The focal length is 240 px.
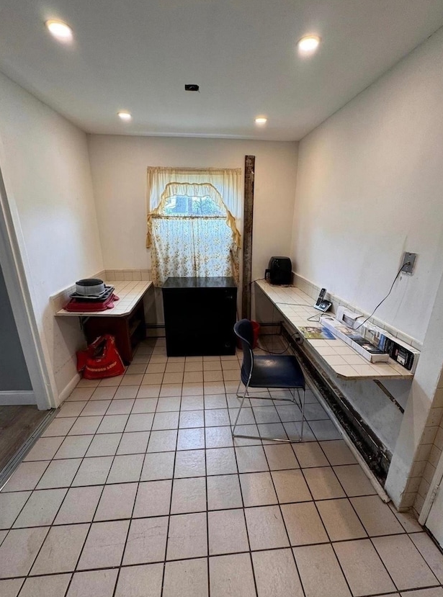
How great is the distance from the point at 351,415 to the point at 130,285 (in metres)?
2.53

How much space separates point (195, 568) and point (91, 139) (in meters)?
3.59

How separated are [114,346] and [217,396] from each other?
1195 mm

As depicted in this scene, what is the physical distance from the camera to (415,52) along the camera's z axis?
1254 millimetres

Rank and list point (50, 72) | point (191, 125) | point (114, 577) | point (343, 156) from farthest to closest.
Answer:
point (191, 125)
point (343, 156)
point (50, 72)
point (114, 577)

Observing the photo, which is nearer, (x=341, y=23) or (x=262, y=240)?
(x=341, y=23)

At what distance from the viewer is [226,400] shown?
6.98ft

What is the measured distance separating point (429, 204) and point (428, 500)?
1461 millimetres

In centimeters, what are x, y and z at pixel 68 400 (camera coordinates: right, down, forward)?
(-134, 89, 210)

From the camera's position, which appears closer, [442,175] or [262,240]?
[442,175]

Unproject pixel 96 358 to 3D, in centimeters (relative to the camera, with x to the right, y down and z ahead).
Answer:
(-125, 60, 240)

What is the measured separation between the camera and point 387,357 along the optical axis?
1.32 meters

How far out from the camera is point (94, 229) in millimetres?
2788

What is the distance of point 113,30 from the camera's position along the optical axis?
1.16m

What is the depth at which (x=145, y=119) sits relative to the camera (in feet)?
7.20

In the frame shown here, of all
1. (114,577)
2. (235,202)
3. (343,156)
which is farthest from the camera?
(235,202)

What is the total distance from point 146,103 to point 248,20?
1.10 metres

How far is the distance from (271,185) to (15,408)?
338 centimetres

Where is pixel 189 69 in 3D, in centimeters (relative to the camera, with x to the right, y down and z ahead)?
(-20, -142, 147)

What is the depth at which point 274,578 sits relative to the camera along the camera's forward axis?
1.06m

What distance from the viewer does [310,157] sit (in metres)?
2.52

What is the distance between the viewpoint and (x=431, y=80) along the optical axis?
118cm

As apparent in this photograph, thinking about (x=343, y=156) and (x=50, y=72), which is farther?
(x=343, y=156)
